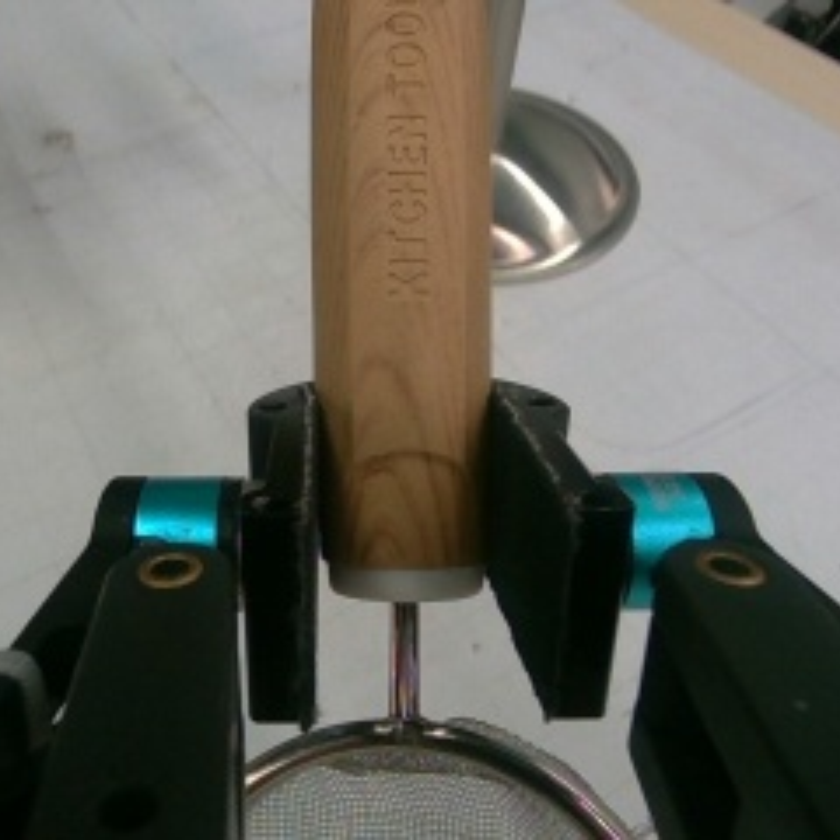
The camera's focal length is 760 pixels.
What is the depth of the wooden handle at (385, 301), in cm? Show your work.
Actual size ≈ 2.2 cm
Opposite edges: (316, 301), (488, 301)
Size in the image = 488 − 316 = 172 px
Depth = focal length × actual size / size in the image = 760 × 2.2 / 172 = 9.7 cm
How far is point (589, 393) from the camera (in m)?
0.278
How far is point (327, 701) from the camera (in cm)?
21.5
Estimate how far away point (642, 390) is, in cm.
27.8
